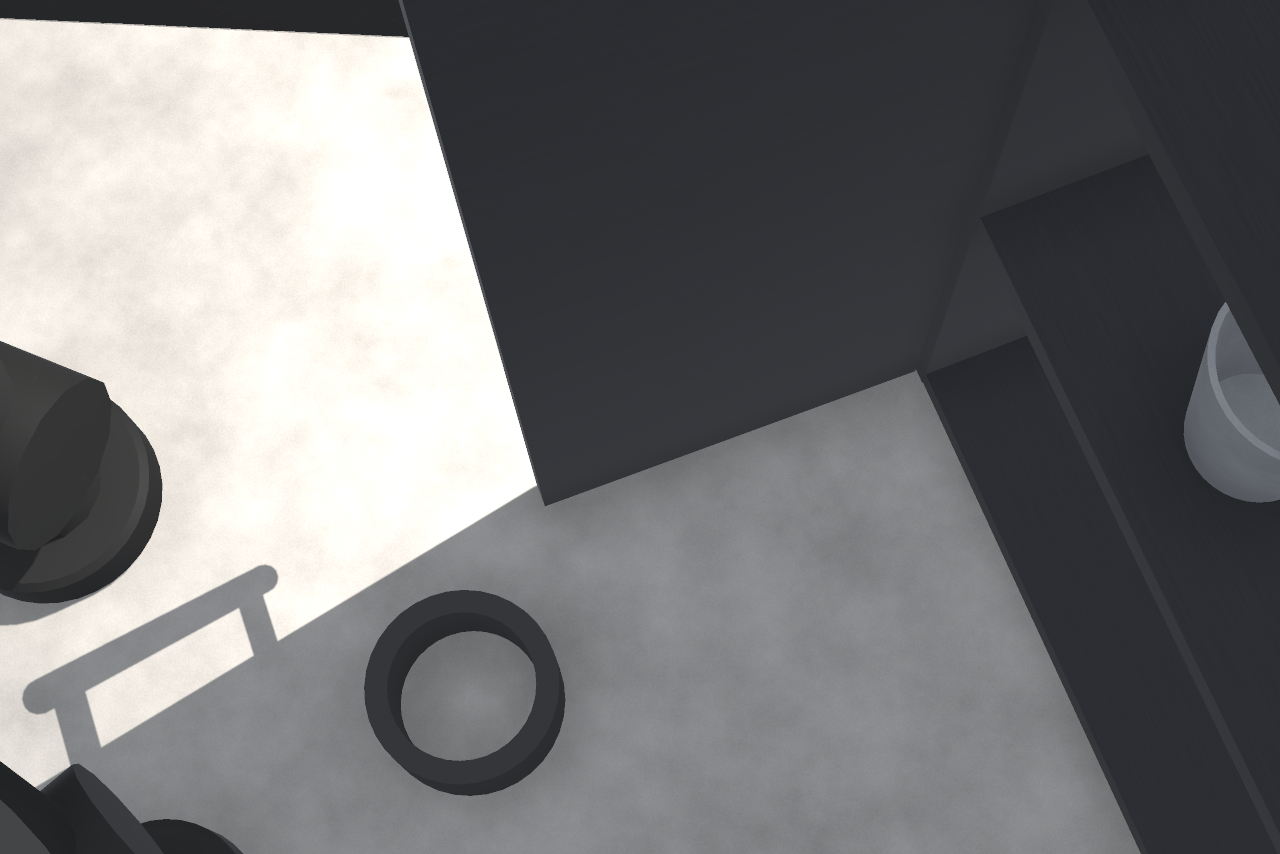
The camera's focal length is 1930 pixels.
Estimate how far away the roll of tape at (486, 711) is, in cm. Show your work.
True span ≈ 10.5 cm
Endpoints: (394, 619), (539, 764)
Apparent span = √((539 - 394)² + (764 - 619)²) = 205 px
Depth = focal length × true span / apparent span = 1930 × 10.5 / 205 = 98.9 cm
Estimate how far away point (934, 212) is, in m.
0.850
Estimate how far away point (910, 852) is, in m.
0.994
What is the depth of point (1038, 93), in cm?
75.0
